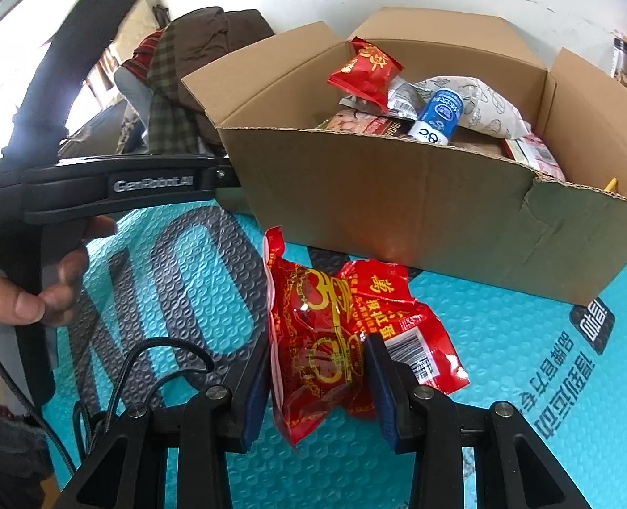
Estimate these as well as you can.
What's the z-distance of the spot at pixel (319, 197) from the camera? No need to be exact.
About 0.13 meters.

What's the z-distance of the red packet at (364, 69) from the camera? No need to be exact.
About 0.17 meters.

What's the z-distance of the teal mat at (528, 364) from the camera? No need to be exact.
About 0.10 meters.

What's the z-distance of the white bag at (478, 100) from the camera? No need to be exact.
About 0.17 meters.

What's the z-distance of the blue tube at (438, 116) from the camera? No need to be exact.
About 0.16 meters.

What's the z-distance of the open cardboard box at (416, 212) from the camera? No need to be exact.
About 0.11 meters.

